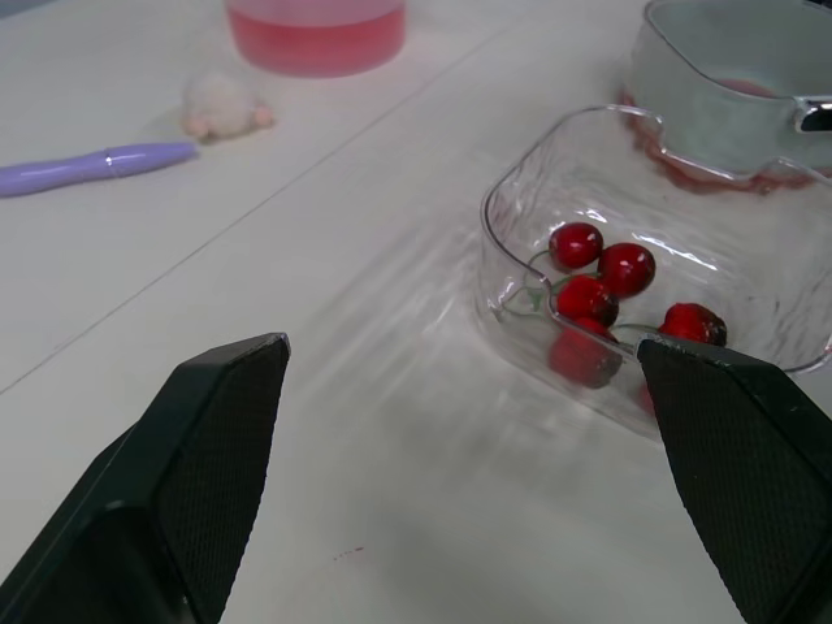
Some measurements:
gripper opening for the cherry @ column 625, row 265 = 3.0 centimetres
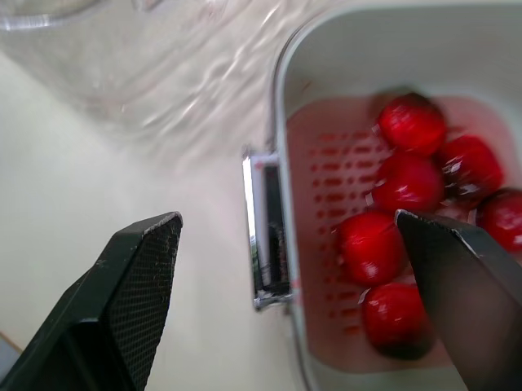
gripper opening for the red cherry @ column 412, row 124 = 3.0 centimetres
